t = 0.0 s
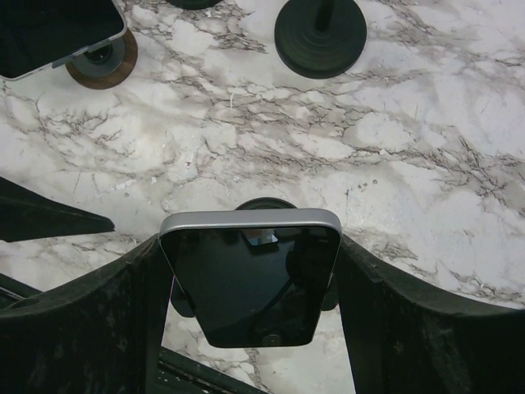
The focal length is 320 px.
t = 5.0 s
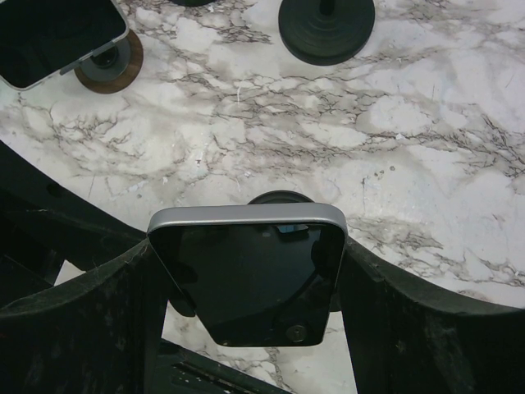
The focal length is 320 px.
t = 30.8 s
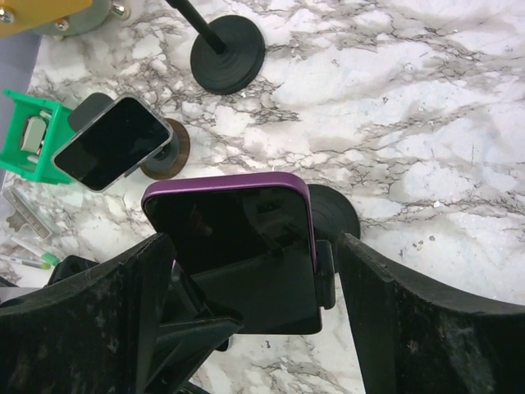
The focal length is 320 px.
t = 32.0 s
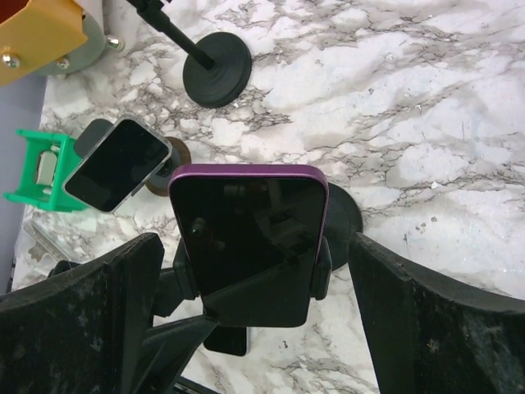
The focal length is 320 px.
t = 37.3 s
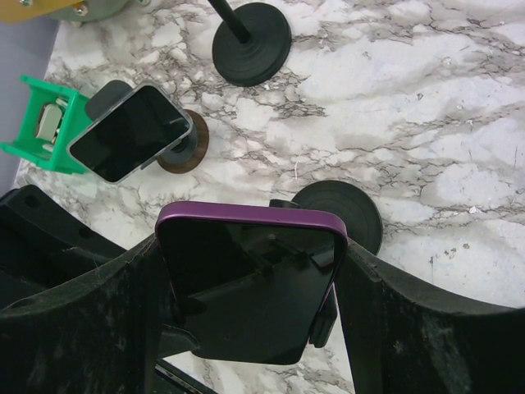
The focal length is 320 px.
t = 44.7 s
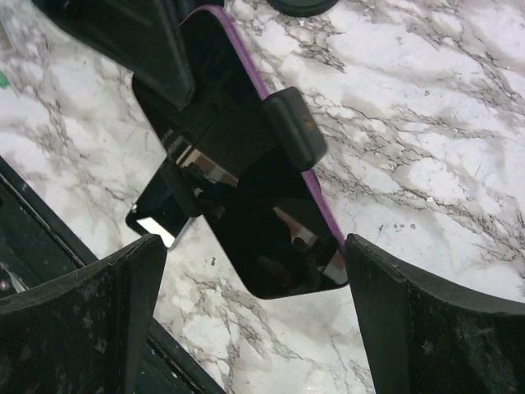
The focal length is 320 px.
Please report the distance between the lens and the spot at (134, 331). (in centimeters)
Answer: Around 11.4 centimeters
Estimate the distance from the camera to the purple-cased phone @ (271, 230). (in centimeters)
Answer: Around 16.5 centimeters
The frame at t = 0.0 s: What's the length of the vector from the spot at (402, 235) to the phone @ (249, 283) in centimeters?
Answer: Around 28.5 centimeters
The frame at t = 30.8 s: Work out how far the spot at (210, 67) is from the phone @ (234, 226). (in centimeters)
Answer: Around 36.4 centimeters
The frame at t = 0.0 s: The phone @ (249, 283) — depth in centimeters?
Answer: Around 14.5 centimeters
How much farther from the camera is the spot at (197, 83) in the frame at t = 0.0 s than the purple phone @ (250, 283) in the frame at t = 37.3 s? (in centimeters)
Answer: 26.4 centimeters
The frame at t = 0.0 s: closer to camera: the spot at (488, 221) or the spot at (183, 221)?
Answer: The spot at (183, 221)
